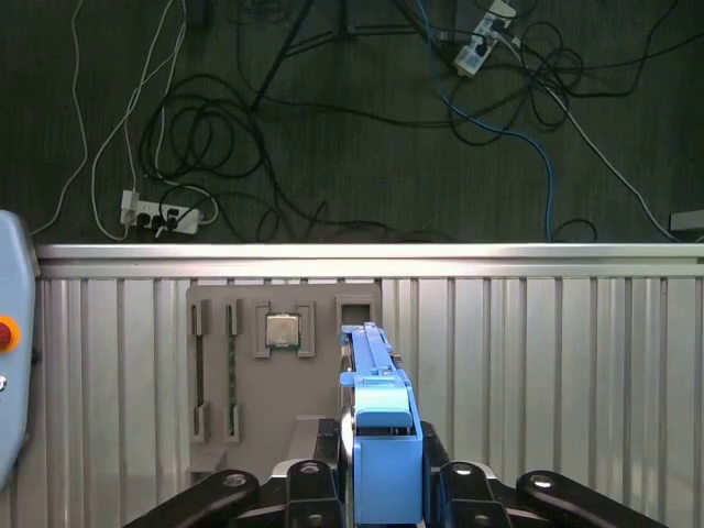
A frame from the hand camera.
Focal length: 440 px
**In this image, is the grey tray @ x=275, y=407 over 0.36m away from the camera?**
yes

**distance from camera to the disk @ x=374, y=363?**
about 0.17m

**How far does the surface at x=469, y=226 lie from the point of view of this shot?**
about 1.32m

